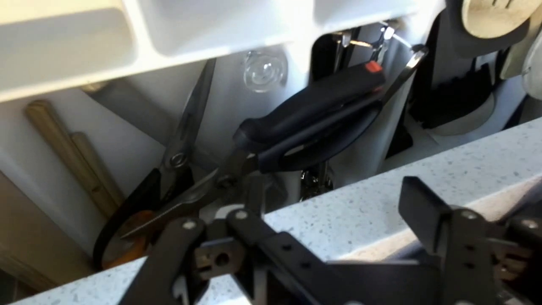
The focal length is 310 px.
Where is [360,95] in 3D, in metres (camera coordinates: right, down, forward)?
(0.059, -0.040, 0.210)

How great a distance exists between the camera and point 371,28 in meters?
0.225

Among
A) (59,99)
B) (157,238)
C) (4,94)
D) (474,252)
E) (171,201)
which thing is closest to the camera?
(474,252)

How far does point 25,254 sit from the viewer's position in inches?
6.89

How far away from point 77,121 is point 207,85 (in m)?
0.092

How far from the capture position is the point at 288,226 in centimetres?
17.1

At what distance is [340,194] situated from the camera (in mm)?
184

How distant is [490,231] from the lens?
11.4cm

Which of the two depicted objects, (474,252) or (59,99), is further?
(59,99)

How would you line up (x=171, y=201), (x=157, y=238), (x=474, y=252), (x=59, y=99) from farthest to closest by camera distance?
1. (x=157, y=238)
2. (x=171, y=201)
3. (x=59, y=99)
4. (x=474, y=252)

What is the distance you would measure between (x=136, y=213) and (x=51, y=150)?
7.3 cm

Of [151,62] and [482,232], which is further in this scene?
[151,62]

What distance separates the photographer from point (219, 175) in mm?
233

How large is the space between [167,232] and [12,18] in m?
0.151

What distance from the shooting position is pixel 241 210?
0.122 metres

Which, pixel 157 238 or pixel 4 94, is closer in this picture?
pixel 4 94

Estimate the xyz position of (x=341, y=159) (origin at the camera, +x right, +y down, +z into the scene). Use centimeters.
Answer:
(7.5, 0.6, 33.9)

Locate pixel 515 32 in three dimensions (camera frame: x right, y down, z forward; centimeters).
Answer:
(17.6, -8.8, 22.5)

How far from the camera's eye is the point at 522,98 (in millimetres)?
343

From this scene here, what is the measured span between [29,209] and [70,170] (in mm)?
48

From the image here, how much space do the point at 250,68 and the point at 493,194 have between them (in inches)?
6.75

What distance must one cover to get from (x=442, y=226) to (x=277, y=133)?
12.0cm

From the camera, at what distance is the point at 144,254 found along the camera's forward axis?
28.0 cm
